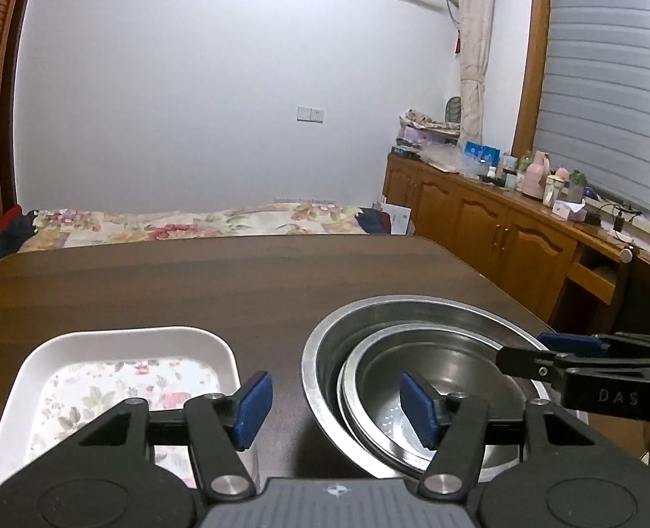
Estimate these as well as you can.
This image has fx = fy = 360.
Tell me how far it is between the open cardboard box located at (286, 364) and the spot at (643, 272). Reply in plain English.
I can't find the open cardboard box in this picture.
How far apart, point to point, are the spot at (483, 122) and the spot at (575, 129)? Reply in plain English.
The direct distance between the spot at (483, 122) and the spot at (575, 129) works out to 68.2 centimeters.
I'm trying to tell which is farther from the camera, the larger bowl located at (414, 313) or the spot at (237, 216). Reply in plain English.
Of the pair the larger bowl located at (414, 313) and the spot at (237, 216), the one farther out is the spot at (237, 216).
